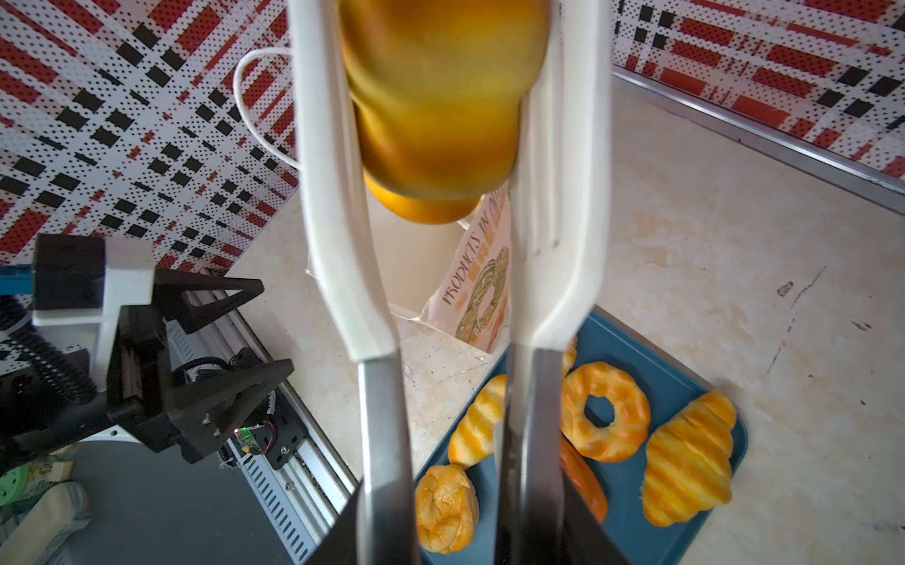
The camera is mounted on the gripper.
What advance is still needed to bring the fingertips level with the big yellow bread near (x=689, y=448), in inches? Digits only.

6.1

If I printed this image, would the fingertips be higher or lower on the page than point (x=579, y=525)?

higher

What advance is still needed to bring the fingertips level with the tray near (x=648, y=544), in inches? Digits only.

4.9

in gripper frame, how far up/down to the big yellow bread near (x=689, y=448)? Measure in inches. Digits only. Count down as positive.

8.4

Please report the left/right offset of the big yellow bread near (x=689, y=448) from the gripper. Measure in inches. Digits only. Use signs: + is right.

9.6

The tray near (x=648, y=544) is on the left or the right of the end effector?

right

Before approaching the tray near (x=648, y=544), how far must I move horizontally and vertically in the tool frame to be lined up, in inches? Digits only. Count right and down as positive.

(8.4, 12.7)

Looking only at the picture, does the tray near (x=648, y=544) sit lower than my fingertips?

yes

